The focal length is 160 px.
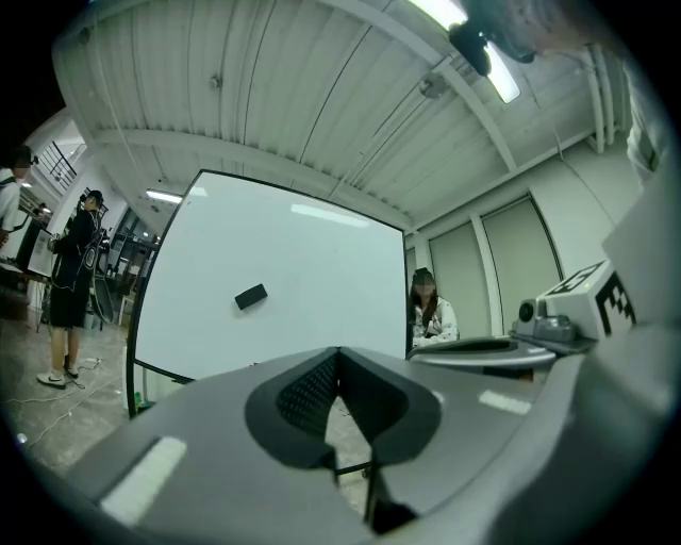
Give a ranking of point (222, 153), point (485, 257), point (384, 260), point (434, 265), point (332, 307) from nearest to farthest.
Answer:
1. point (332, 307)
2. point (384, 260)
3. point (222, 153)
4. point (485, 257)
5. point (434, 265)

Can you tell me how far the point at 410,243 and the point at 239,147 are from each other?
267.1cm

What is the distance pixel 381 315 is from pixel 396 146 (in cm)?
161.5

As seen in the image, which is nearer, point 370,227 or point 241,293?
point 241,293

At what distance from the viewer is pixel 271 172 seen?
1699mm

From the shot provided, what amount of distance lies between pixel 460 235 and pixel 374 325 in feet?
6.553

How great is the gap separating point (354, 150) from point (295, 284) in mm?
1563

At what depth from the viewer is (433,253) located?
217.7 centimetres

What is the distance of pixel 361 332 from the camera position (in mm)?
623

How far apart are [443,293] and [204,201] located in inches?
97.73

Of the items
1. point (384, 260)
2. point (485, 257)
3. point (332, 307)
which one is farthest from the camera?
point (485, 257)

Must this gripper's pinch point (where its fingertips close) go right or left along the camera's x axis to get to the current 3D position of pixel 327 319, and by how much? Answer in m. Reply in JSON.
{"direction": "left", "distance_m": 0.057}

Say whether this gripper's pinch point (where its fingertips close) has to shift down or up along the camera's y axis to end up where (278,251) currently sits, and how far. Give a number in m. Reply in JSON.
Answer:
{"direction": "up", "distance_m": 0.128}

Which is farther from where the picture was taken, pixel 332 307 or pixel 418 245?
pixel 418 245

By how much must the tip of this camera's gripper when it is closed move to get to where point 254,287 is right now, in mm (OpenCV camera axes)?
(-291, 2, 384)

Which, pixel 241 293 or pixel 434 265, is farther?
pixel 434 265

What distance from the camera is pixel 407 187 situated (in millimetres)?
1786

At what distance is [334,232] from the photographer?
70.4 cm

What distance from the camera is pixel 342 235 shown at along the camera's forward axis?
2.346ft

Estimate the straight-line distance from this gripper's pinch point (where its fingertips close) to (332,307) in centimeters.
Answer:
50.8

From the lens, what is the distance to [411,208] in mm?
2108

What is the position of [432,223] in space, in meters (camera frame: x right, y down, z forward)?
(1.378, -0.724, 2.158)

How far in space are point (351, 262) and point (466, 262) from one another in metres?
1.834

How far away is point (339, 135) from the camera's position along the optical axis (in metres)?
1.269

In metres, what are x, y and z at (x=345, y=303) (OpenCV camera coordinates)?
(0.020, 0.131, 0.633)

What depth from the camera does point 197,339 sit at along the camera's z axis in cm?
39.2

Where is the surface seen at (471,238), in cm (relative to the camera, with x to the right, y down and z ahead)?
(165.7, -40.9, 167.4)
